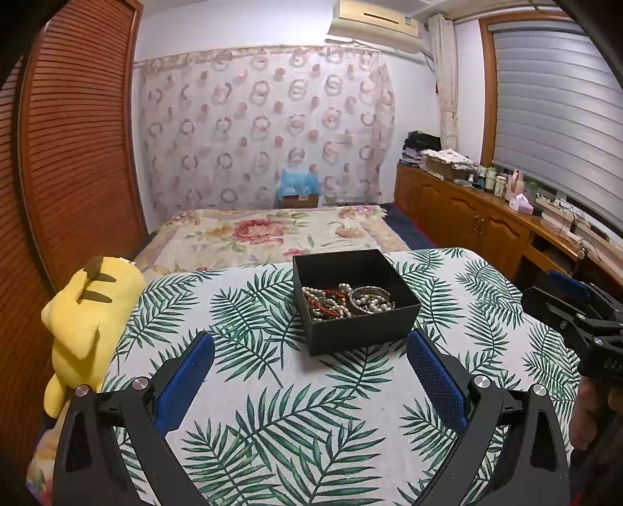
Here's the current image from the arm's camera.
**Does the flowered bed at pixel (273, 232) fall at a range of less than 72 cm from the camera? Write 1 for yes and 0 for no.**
0

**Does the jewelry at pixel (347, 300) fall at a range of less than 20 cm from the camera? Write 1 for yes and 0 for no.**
0

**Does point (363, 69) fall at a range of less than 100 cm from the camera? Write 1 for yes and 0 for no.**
0

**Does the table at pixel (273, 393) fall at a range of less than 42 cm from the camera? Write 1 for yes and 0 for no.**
1

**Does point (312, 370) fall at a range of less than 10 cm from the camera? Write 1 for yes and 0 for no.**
0

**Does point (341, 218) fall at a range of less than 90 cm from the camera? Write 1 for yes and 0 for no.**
0

